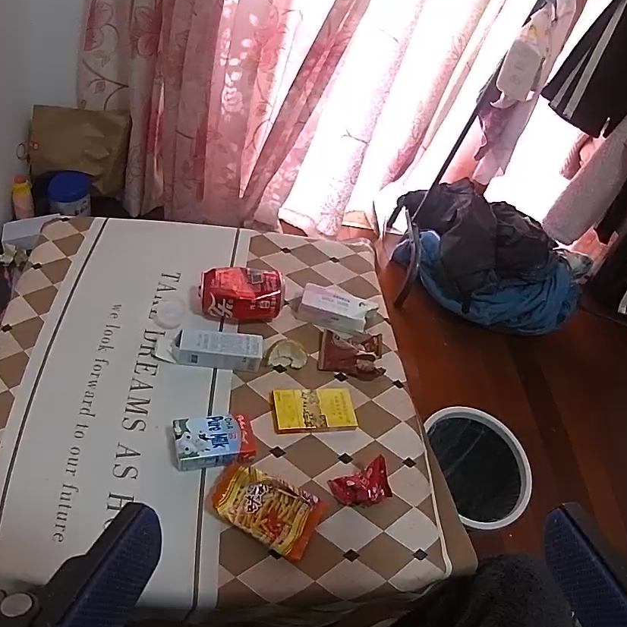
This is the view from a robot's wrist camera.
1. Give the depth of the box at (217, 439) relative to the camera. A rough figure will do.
48 cm
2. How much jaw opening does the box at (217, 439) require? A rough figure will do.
5 cm
